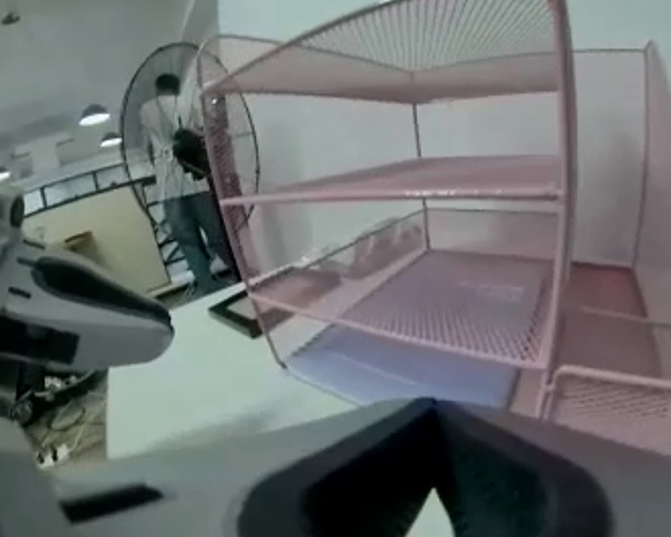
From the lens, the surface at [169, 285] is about 112.9 inches away.
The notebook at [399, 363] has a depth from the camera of 10.3 inches.
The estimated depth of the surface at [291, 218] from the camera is 50.0 inches.
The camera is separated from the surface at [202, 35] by 88.7 inches.
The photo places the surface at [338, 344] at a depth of 12.3 inches.
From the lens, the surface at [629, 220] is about 10.2 inches away.
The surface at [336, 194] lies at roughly 6.2 inches from the camera.
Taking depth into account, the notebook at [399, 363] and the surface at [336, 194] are 6.6 inches apart.
